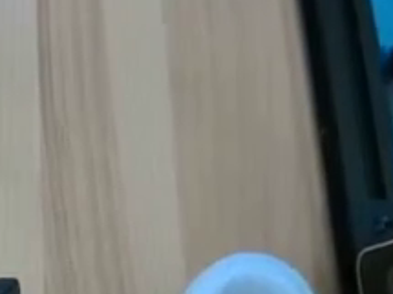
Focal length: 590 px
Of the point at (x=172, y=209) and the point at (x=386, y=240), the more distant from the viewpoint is the point at (x=172, y=209).
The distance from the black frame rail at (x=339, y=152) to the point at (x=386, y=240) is 5.0 cm.
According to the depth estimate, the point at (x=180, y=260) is 20.1 cm from the camera.
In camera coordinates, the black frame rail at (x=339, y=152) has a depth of 21.7 cm.
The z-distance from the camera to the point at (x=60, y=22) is 22.9 cm.
